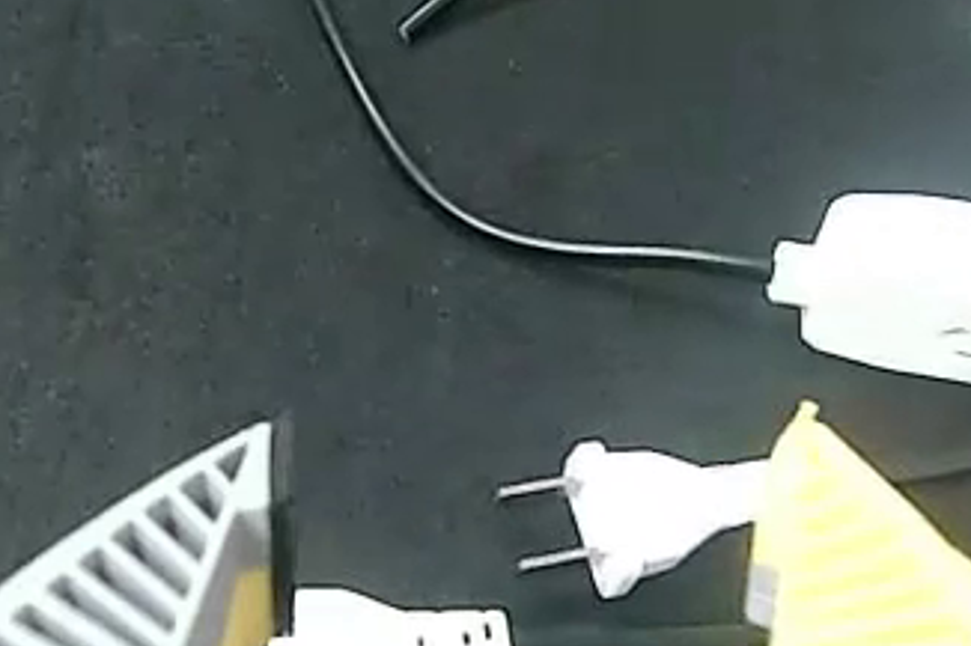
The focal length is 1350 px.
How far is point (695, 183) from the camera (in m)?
0.264
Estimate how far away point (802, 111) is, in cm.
27.4
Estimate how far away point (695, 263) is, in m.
0.253
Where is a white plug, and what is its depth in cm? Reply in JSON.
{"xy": [948, 290], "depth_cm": 22.5}
